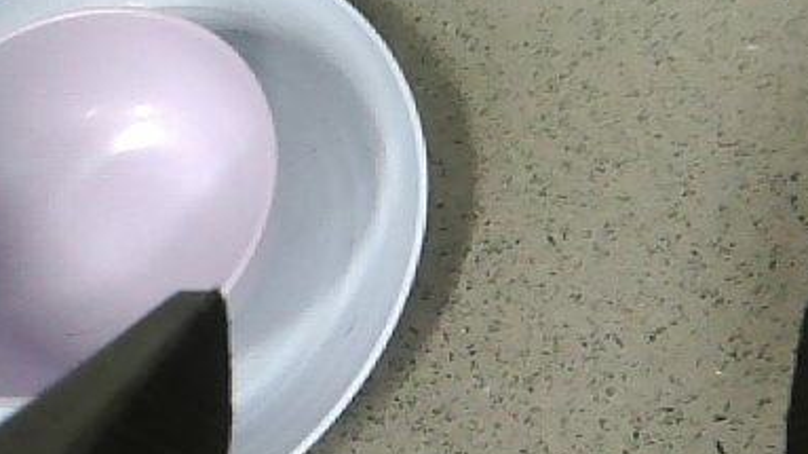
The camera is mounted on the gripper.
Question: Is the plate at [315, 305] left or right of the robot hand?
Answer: Left, as far as I can tell.

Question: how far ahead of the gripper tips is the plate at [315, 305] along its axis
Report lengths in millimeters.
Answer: Approximately 204mm.

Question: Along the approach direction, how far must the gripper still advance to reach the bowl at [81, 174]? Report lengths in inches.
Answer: About 10.1in, forward only.

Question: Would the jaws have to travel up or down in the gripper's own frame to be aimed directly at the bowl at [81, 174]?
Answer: In the gripper's own frame, the vertical direction toward the bowl at [81, 174] is down.

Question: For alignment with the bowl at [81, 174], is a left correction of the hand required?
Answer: yes

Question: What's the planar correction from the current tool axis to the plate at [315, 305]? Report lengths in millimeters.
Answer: It's 67mm to the left and 117mm down in the gripper's frame.

